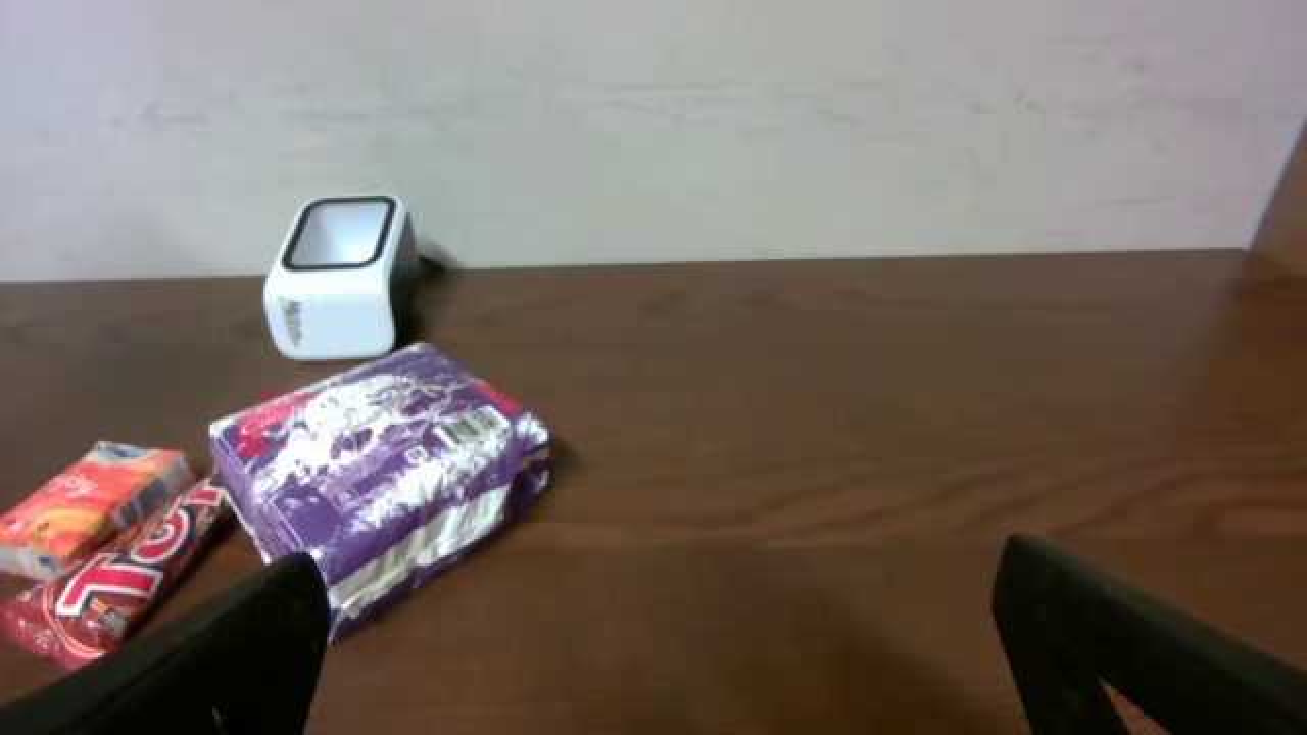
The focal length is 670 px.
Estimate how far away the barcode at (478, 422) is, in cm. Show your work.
Real size ≈ 2.8 cm
Edge pixels: (444, 438), (498, 414)
Apparent size = √((498 - 444)² + (438 - 414)²) = 59 px
Depth = focal length × real size / apparent size = 670 × 2.8 / 59 = 31.8 cm
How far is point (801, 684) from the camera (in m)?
0.26
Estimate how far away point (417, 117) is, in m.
0.55
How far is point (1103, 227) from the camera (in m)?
0.60
